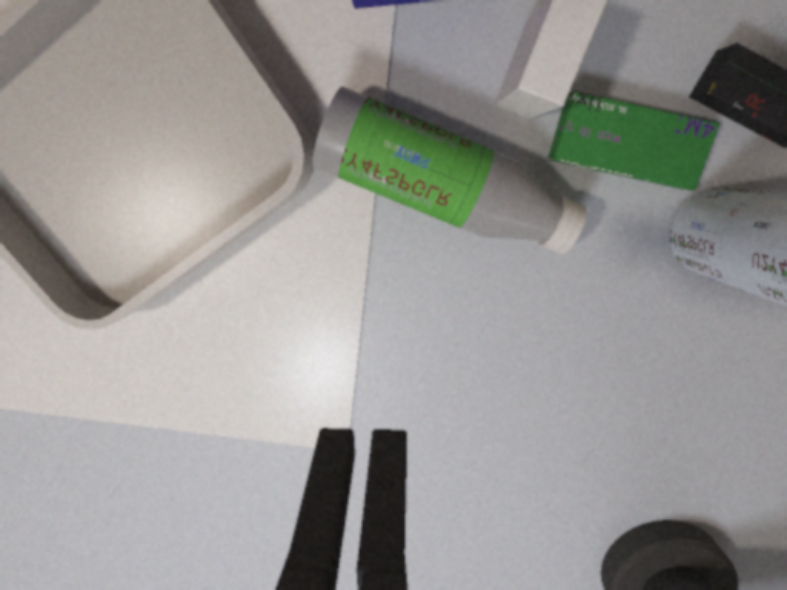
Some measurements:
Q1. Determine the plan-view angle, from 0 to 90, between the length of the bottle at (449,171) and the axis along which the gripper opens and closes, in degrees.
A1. 22

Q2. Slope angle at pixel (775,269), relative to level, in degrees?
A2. 90

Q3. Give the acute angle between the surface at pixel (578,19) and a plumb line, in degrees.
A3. 90

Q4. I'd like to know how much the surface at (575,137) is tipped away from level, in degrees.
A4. 0

